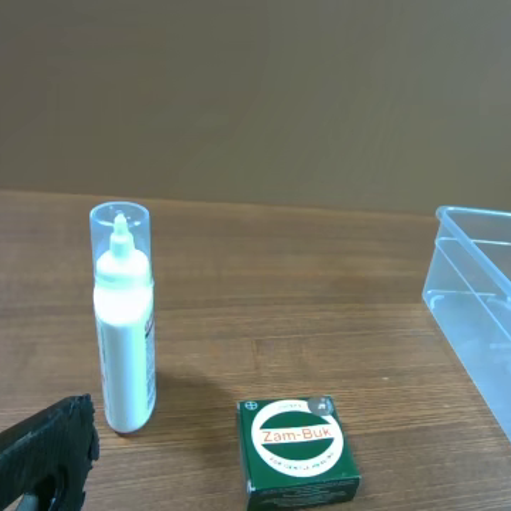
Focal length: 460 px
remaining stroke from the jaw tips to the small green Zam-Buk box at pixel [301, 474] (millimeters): 106
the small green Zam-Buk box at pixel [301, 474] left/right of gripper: left
